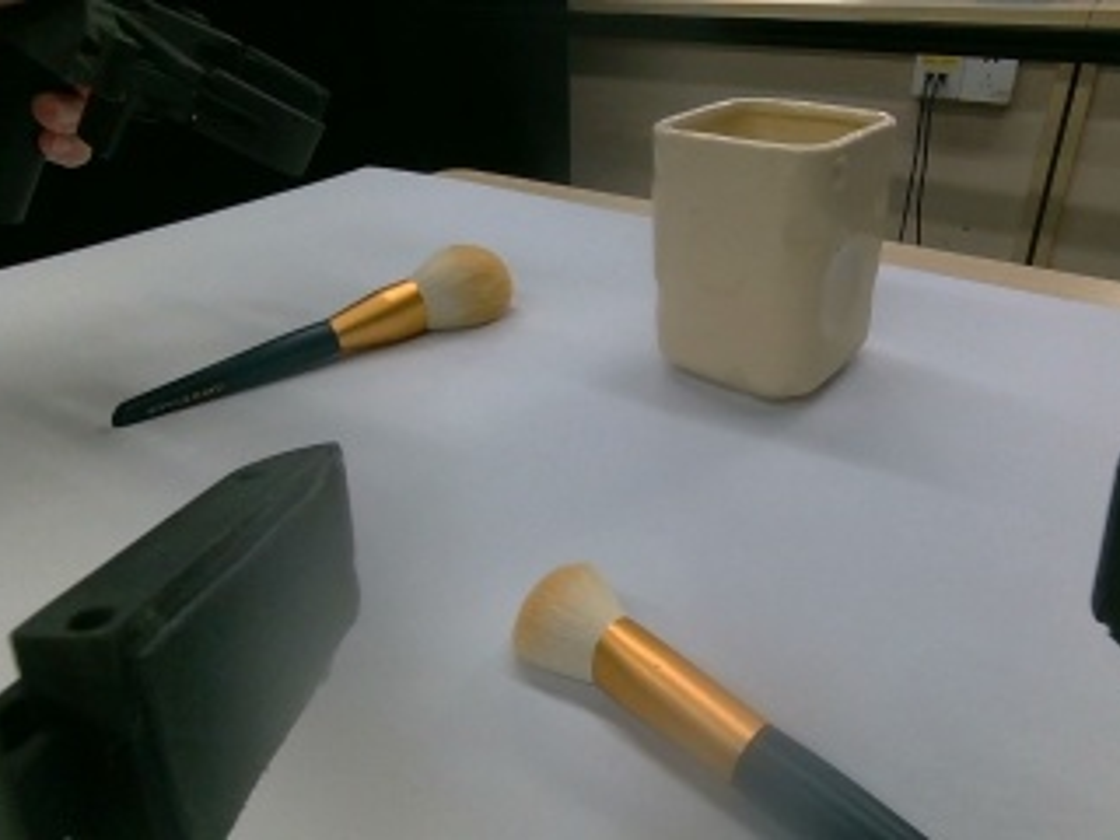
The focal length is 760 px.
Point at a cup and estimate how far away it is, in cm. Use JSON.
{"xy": [771, 246], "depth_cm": 28.7}
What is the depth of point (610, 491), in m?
0.28
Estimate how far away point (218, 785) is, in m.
0.06
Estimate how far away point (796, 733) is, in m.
0.19
